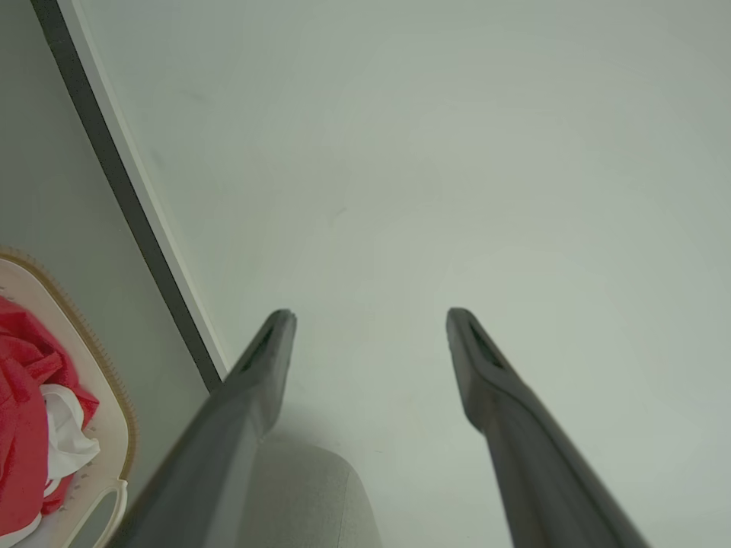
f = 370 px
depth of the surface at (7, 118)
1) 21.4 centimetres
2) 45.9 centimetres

2

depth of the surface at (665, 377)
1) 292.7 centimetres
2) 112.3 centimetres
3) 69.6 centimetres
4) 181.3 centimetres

3

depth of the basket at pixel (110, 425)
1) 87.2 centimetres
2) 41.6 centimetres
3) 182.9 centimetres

2

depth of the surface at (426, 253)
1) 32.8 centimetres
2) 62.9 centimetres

2

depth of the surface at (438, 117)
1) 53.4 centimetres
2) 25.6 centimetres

1

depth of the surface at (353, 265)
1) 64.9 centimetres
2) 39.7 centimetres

1

